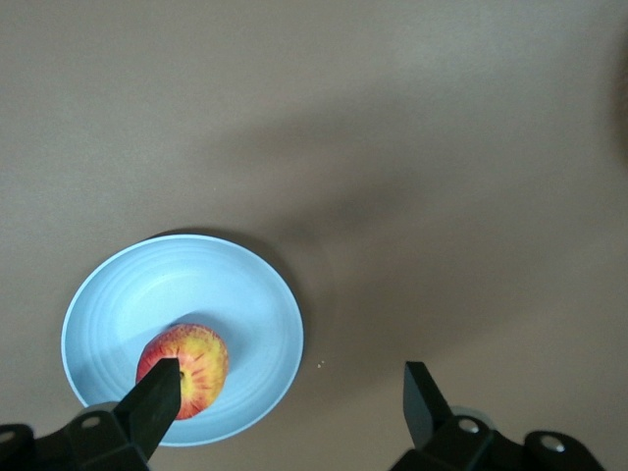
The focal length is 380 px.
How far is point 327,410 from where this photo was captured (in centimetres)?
39.7

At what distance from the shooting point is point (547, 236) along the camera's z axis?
40.6 centimetres

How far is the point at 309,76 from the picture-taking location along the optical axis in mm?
325

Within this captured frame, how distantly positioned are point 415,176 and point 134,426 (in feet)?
1.03

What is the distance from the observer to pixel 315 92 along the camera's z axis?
12.94 inches

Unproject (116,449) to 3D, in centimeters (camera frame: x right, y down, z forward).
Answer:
(-4.6, 4.8, 8.7)

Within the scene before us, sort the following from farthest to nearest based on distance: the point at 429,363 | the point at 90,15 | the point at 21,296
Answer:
the point at 429,363, the point at 21,296, the point at 90,15

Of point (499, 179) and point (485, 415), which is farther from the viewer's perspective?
point (485, 415)

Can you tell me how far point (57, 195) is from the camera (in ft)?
1.00

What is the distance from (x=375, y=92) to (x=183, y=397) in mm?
301

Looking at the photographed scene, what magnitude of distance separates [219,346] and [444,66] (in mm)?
317

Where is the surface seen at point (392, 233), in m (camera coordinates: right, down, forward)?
(0.073, -0.006, 0.370)

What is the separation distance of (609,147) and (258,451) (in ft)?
1.60

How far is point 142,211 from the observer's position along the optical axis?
32.1 cm

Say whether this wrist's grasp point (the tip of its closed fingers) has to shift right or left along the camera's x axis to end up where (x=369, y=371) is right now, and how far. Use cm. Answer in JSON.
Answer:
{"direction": "right", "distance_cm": 6.5}

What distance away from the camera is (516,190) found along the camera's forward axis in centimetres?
38.7

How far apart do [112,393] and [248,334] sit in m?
0.13

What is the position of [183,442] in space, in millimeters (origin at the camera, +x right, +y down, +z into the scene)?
(-122, 185, 345)

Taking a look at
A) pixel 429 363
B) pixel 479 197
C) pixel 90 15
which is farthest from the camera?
pixel 429 363

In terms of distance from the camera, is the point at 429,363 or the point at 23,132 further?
the point at 429,363

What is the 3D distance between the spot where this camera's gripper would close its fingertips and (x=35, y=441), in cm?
9.1

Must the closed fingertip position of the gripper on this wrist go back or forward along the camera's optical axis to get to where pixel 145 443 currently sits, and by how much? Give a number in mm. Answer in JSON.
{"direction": "back", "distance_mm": 43}

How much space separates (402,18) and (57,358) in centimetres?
42.6

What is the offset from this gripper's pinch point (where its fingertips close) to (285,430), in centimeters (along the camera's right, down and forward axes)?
(-2.3, 13.6, 22.8)

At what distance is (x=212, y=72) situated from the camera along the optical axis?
309mm

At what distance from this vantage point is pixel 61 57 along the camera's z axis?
0.941 ft
